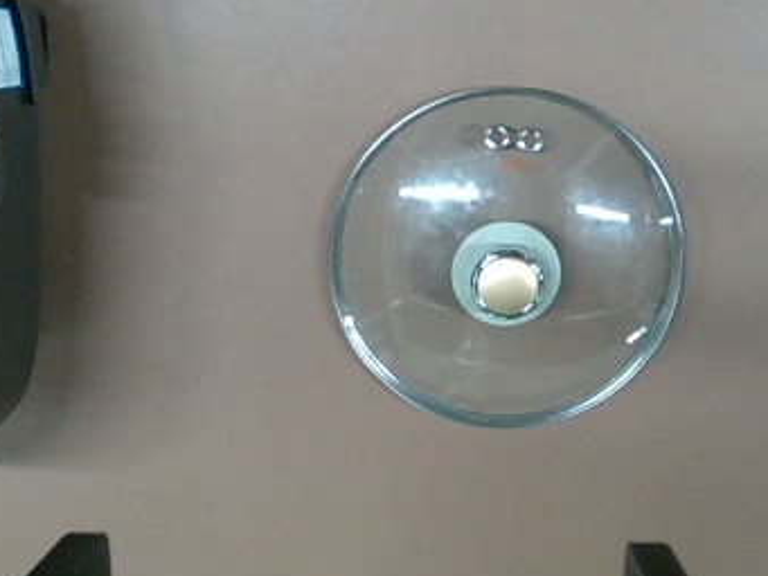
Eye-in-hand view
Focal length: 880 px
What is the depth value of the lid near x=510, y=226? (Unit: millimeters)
565 millimeters.
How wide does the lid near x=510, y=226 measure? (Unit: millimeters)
238 millimeters.
